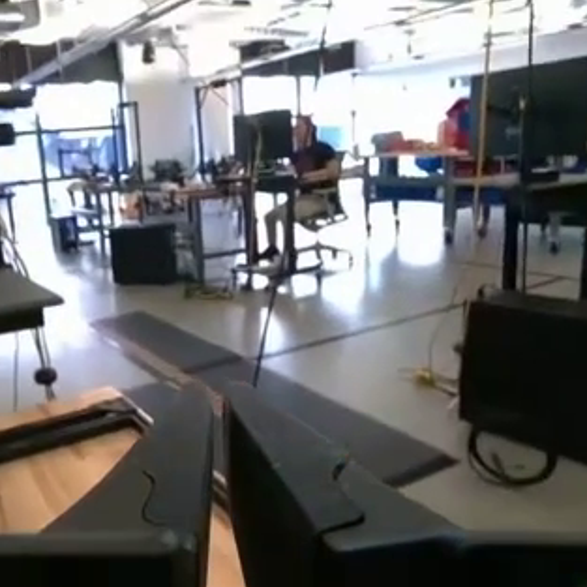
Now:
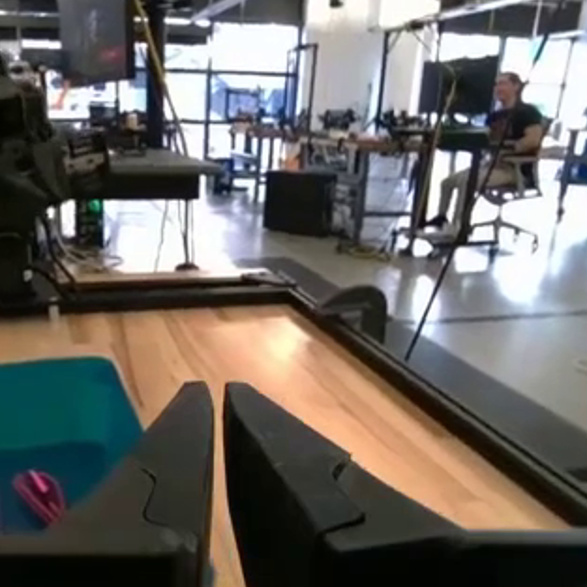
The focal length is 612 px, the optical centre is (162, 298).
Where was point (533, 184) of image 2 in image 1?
[340, 210]
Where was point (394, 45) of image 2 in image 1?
[205, 100]
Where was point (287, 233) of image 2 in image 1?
[138, 285]
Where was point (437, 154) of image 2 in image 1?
[257, 195]
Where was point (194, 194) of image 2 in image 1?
[41, 322]
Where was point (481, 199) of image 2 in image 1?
[300, 229]
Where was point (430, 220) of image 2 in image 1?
[262, 253]
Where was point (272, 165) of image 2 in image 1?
[114, 217]
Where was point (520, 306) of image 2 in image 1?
[347, 324]
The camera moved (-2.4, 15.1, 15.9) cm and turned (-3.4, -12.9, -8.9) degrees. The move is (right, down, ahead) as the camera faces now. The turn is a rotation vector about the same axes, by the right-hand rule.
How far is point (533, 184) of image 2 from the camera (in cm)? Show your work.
Match in image 1: (340, 210)
Lens distortion: small
With the camera's turn undone = (340, 210) rotated by (3.4, 12.9, 8.9) degrees = (521, 205)
Parallax in y = 205 - 184 = 21 px
Pixels from centre = 205 - 298 = -93 px
Depth = (focal length * move down - pixels from centre * move ahead) / parallax = (612 * 15.1 - (-93) * 15.9) / 21 = (9241.2 - (-1478.7)) / 21 = 10719.9 / 21 = 510.5 cm
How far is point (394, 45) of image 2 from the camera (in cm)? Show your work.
Match in image 1: (205, 100)
Lens distortion: small
With the camera's turn undone = (205, 100) rotated by (3.4, 12.9, 8.9) degrees = (386, 69)
Parallax in y = 69 - 45 = 24 px
Pixels from centre = 69 - 298 = -229 px
Depth = (focal length * move down - pixels from centre * move ahead) / parallax = (612 * 15.1 - (-229) * 15.9) / 24 = (9241.2 - (-3641.1)) / 24 = 12882.3 / 24 = 536.8 cm
